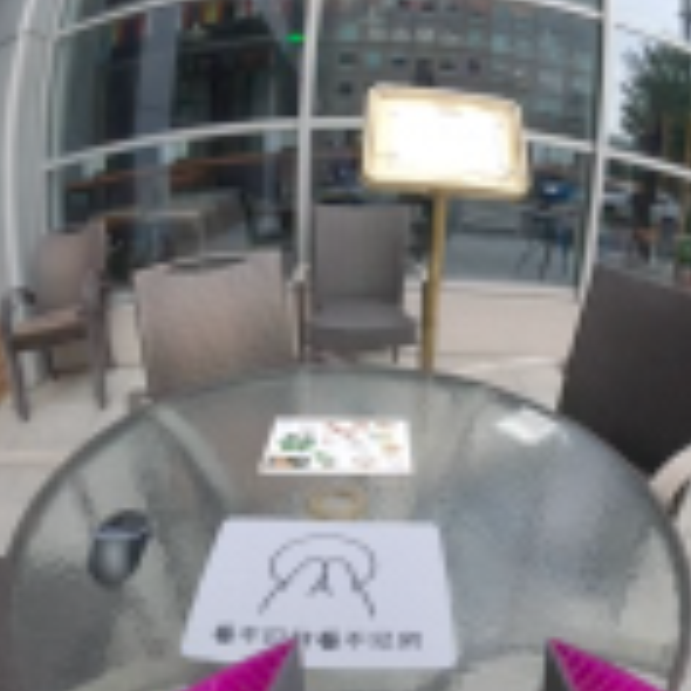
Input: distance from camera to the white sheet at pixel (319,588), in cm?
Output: 49.2 cm
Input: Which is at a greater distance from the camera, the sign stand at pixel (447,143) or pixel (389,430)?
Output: the sign stand at pixel (447,143)
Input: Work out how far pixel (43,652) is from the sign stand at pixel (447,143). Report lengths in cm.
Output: 135.5 cm
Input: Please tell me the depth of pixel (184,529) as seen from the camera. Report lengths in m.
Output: 0.587 m
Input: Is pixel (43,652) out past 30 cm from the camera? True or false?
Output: true
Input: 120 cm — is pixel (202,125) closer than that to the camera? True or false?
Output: false
